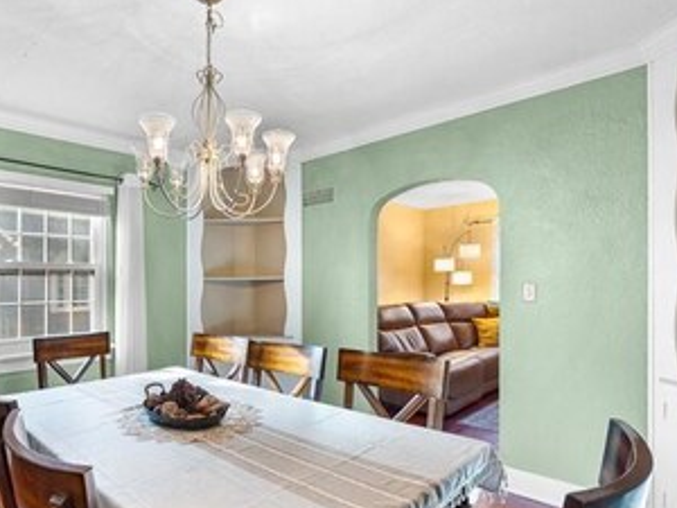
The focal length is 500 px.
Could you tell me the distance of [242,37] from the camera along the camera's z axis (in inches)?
93.7

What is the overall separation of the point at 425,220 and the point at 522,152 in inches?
182

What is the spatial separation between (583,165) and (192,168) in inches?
112

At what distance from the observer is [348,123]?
374 centimetres

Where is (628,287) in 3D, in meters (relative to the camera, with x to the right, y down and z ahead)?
(1.42, 0.21, 2.92)

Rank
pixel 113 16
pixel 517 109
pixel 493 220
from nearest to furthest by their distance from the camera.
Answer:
pixel 113 16 < pixel 517 109 < pixel 493 220

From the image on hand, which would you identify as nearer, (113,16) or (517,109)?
(113,16)

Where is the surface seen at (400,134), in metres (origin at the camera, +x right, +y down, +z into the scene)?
(0.35, -0.80, 3.75)

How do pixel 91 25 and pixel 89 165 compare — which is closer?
pixel 91 25

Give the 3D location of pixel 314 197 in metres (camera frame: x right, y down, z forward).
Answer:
(-0.27, -0.43, 4.14)

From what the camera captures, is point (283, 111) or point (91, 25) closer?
point (91, 25)

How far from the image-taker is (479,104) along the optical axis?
11.2 feet

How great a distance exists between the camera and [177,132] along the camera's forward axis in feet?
12.1

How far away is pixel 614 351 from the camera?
293 cm

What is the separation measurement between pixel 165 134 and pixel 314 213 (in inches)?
88.7

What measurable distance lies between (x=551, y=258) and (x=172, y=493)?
2.63 m

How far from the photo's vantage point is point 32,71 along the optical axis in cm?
250

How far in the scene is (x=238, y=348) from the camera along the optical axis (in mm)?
2740

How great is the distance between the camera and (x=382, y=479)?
4.35 feet

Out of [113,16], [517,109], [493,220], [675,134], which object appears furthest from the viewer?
[493,220]

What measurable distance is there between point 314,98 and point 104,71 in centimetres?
125

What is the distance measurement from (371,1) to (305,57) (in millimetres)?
551

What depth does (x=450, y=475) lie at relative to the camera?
1384mm
